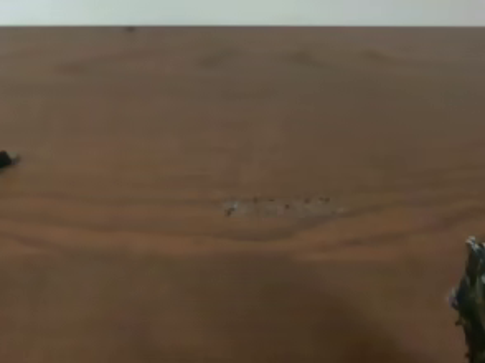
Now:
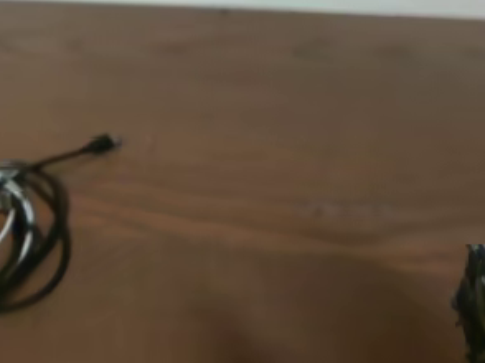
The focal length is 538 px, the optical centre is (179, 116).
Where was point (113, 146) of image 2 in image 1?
[10, 162]
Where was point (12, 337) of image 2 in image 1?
out of view
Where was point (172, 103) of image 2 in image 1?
[76, 116]
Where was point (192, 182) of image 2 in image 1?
[97, 192]
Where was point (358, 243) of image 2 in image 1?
[272, 238]
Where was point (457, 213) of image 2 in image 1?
[367, 201]
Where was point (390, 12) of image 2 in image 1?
[292, 22]
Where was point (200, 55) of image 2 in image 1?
[105, 69]
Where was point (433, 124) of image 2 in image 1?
[338, 120]
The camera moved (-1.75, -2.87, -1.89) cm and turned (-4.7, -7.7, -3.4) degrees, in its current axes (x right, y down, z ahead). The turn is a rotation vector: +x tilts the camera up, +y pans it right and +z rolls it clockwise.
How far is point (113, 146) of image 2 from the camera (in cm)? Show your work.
Same point in image 1: (10, 162)
Lens distortion: small
Corrected for the turn = (10, 162) rotated by (4.7, 7.7, 3.4) degrees = (86, 109)
Shift in y = 109 - 146 = -37 px
Pixels from centre = 109 - 116 = -7 px
Depth = (focal length * move down - pixels from centre * move ahead) / shift = (538 * (-2.87) - (-7) * (-1.89)) / (-37) = (-1544.06 - 13.23) / (-37) = -1557.29 / (-37) = 42.1 cm
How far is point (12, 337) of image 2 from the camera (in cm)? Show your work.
Same point in image 1: out of view, so can't triangulate
Estimated depth ~ 30.1 cm
